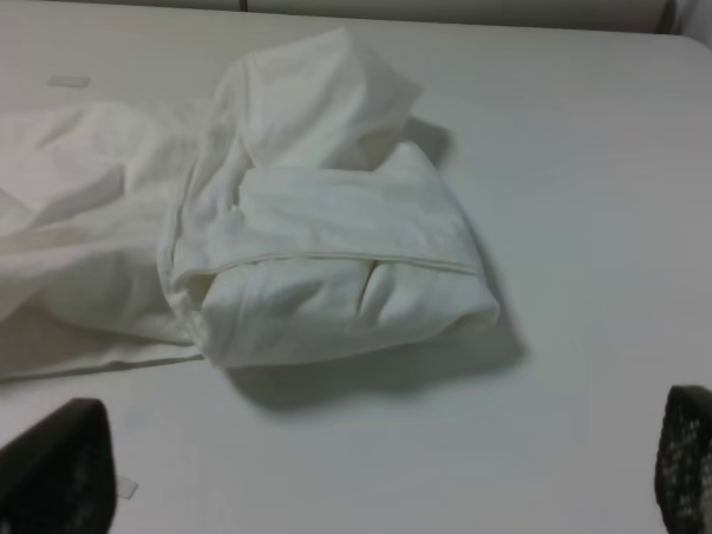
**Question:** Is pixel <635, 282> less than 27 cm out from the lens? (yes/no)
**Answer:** no

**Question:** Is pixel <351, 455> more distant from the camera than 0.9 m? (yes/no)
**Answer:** no

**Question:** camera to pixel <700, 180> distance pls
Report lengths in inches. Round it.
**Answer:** 21 in

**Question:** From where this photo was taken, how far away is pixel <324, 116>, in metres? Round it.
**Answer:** 0.48 m

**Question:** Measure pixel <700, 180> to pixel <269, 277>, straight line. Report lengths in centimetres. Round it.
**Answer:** 34 cm

